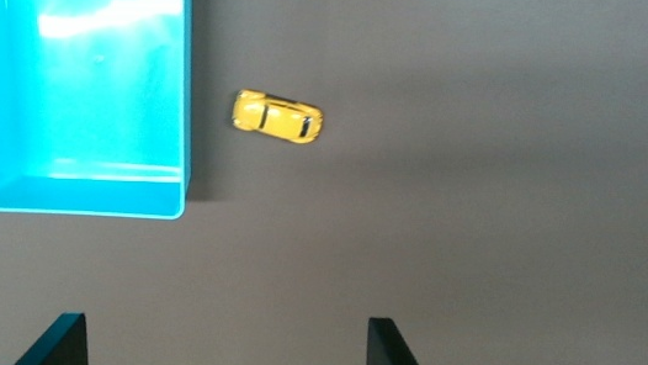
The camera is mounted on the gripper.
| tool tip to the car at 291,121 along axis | 40 cm. |
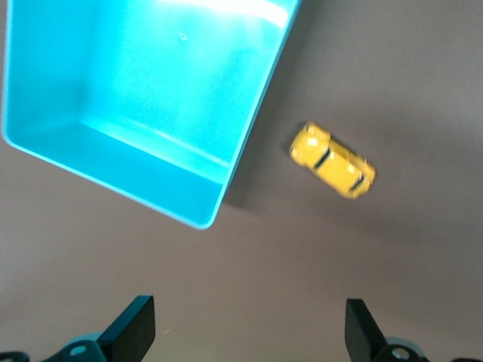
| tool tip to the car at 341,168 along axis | 21 cm. |
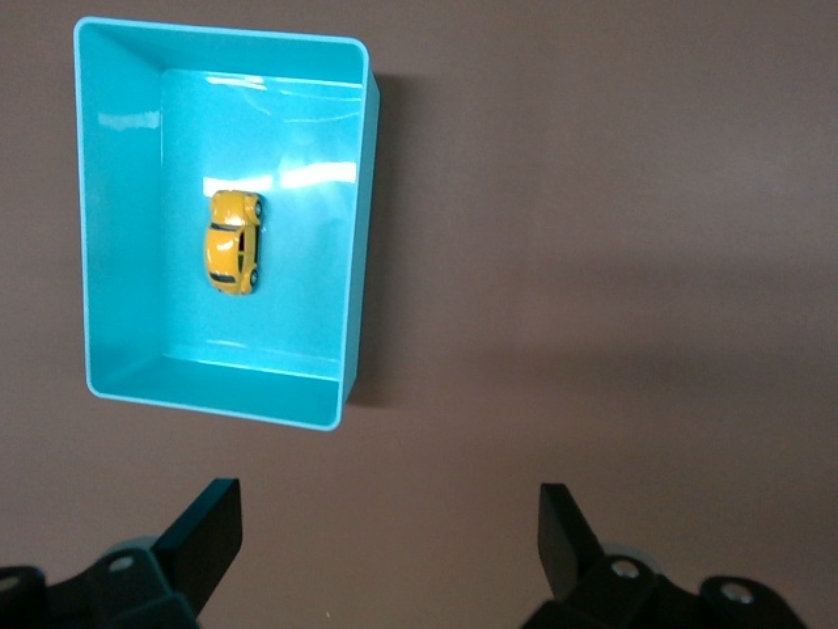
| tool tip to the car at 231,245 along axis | 33 cm. |
